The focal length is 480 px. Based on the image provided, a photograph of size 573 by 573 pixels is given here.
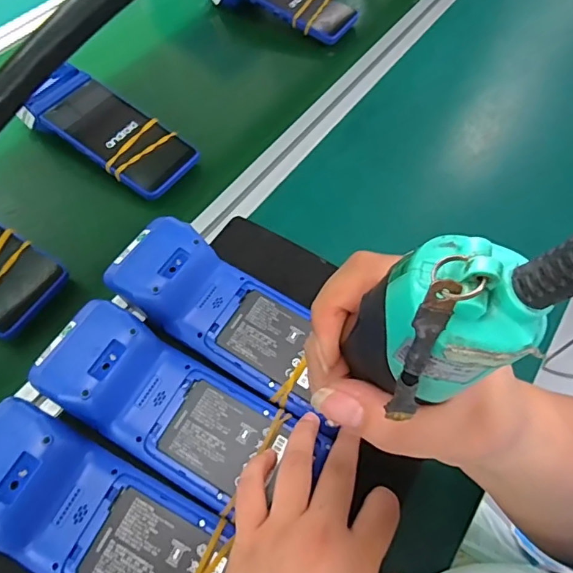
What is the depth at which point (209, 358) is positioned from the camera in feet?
1.280

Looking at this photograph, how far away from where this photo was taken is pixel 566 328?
4.354ft

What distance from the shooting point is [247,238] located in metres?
0.475

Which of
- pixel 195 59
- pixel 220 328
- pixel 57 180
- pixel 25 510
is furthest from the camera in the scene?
pixel 195 59

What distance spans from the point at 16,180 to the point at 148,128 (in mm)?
160

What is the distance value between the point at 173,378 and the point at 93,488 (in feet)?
0.295

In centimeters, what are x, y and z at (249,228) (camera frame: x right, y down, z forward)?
(-3.8, -5.9, 47.7)

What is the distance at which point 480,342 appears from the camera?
128 millimetres

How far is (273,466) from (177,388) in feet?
0.316

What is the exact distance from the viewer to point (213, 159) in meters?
0.799

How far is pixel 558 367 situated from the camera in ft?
4.277

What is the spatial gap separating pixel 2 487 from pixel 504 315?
12.65 inches

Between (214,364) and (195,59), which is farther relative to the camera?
(195,59)

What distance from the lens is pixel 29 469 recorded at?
318mm

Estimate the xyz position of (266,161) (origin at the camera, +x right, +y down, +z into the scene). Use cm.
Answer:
(-2.3, -14.0, 52.7)

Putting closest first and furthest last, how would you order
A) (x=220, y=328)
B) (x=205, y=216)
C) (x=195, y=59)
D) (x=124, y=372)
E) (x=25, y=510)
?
(x=25, y=510) < (x=124, y=372) < (x=220, y=328) < (x=205, y=216) < (x=195, y=59)

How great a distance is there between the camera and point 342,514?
0.309 meters

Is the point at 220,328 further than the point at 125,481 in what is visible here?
Yes

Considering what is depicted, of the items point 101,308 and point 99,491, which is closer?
point 99,491

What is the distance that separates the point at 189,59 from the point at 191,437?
0.601 m

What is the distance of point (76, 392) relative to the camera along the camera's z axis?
1.124 ft

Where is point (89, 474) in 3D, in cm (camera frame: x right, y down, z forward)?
(-13.7, 12.9, 34.0)
